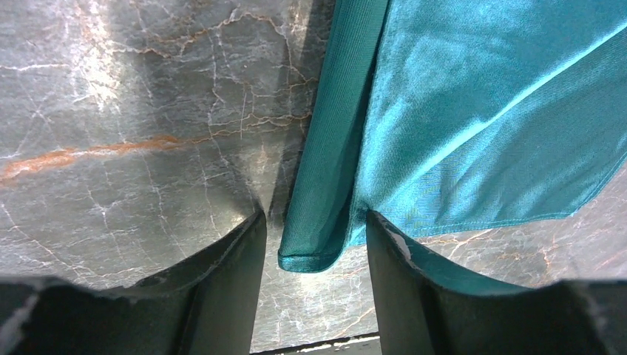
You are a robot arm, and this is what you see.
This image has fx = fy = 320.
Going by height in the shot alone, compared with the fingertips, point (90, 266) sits lower.
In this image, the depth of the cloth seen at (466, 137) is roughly 14.7 centimeters.
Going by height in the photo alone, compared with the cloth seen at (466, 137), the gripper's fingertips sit lower.
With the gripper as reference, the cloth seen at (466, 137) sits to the right.
